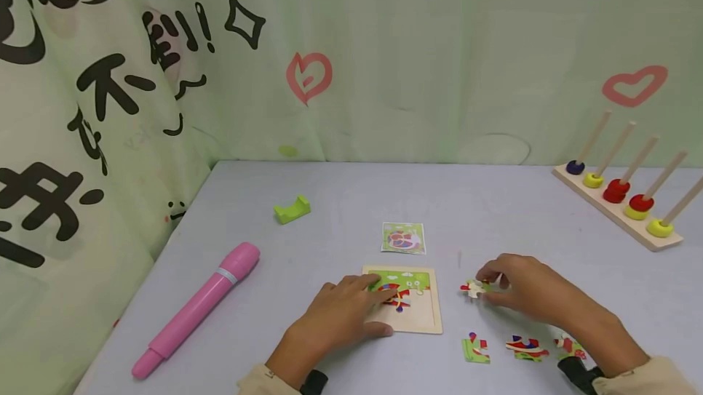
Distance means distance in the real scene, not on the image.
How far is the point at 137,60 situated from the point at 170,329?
1.445ft

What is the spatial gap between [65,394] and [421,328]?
473mm

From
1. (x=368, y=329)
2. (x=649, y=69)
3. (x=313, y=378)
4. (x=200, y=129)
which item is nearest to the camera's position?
(x=313, y=378)

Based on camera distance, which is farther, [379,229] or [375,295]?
[379,229]

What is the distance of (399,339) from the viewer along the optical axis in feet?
1.599

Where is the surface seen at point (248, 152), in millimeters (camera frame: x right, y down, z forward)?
(-227, -111, 765)

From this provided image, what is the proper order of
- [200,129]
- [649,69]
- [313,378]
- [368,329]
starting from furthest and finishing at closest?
1. [200,129]
2. [649,69]
3. [368,329]
4. [313,378]

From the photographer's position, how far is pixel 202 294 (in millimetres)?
507

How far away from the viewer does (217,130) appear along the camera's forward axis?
71.8 centimetres

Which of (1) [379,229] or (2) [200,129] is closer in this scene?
(1) [379,229]

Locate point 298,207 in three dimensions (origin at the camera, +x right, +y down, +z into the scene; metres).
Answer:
(-0.098, 0.019, 0.642)

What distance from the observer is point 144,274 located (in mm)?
550

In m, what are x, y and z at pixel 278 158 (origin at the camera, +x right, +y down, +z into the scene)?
(-0.163, -0.095, 0.775)

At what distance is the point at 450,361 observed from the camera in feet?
1.524

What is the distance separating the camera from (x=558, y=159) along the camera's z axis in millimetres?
688

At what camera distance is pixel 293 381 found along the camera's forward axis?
0.377 m

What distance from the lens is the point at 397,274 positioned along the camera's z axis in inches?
21.77

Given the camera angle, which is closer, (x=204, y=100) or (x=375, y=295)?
(x=375, y=295)

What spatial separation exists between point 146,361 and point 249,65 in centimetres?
50.6

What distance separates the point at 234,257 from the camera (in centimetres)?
55.6

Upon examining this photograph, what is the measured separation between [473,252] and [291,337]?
1.073 ft

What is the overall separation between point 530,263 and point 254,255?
39.2 centimetres

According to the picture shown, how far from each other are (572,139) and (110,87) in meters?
0.778
